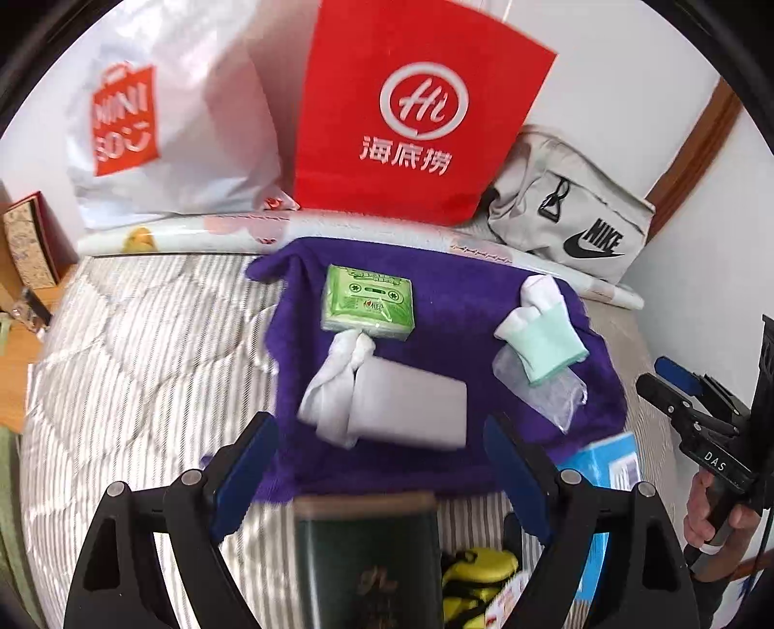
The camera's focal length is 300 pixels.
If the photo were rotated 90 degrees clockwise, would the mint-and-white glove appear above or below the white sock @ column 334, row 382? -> below
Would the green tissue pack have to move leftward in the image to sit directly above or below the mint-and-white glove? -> no
